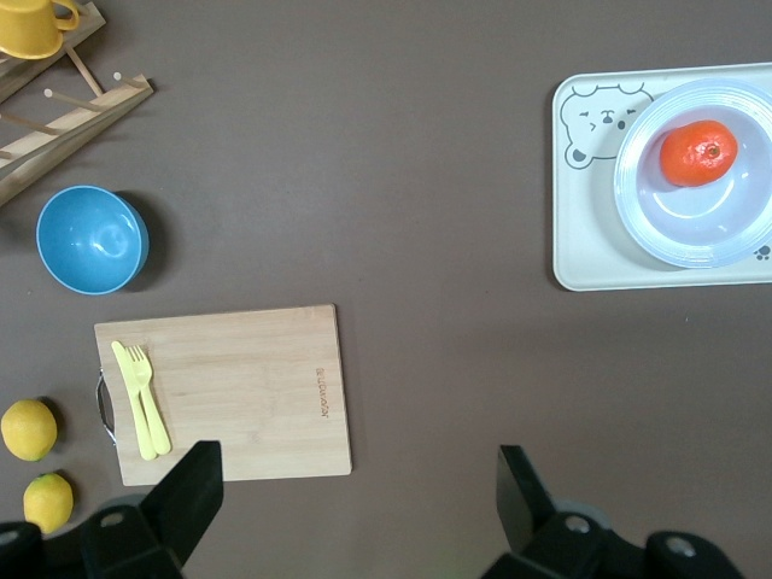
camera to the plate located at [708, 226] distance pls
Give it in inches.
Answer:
Roughly 23.2 in.
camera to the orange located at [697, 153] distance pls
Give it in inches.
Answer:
Roughly 20.7 in.
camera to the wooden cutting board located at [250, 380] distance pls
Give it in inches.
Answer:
Roughly 24.9 in.
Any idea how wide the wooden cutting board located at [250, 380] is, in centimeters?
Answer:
Roughly 32.3 cm.
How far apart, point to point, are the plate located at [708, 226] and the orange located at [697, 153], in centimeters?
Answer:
Roughly 11.3 cm.
